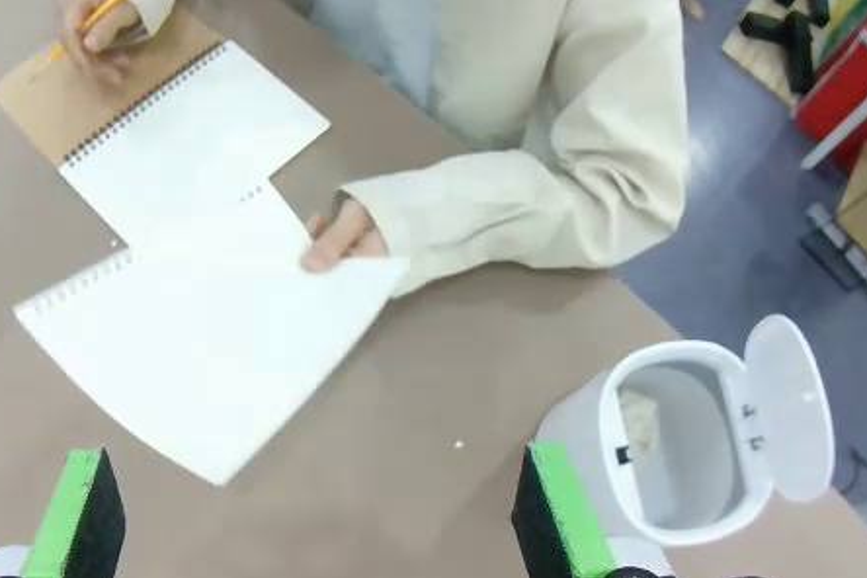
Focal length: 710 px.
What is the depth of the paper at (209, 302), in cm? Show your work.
Real size ≈ 22.0 cm
Opposite edges: (107, 411), (292, 215)
Size in the image = √((292 − 107)² + (411 − 215)²) = 270 px
Distance from the camera = focal length × real size / size in the image = 710 × 22.0 / 270 = 57.9 cm
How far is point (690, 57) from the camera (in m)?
1.910
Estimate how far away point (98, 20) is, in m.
0.546
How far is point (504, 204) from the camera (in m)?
0.535
